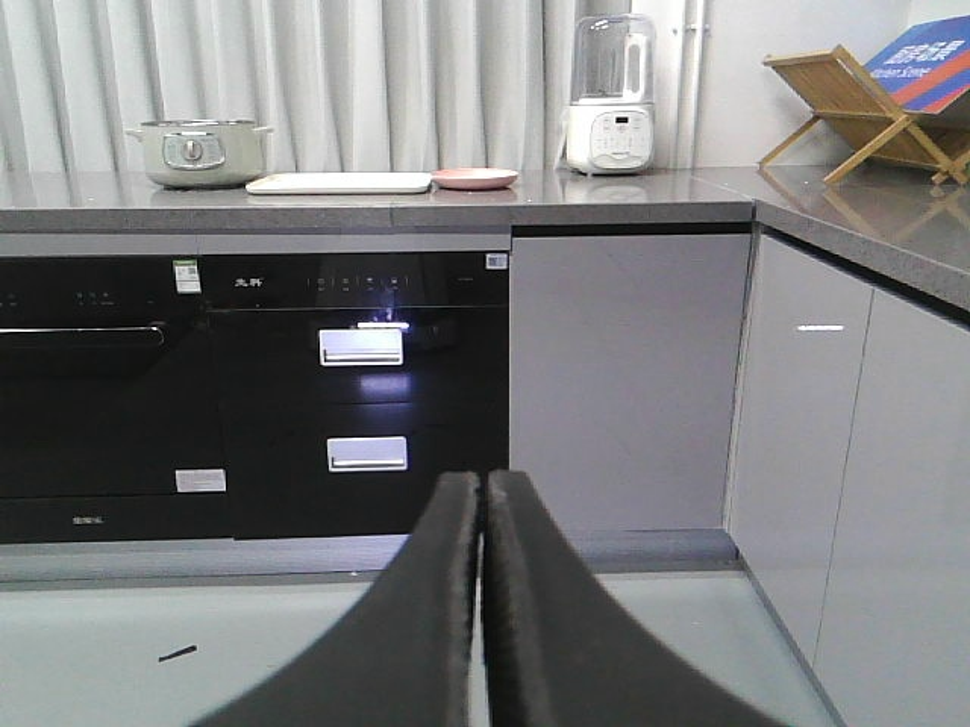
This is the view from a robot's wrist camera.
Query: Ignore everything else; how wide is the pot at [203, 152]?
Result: about 0.14 m
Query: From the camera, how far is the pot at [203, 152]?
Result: about 1.57 m
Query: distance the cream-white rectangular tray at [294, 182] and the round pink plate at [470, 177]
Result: about 0.39 m
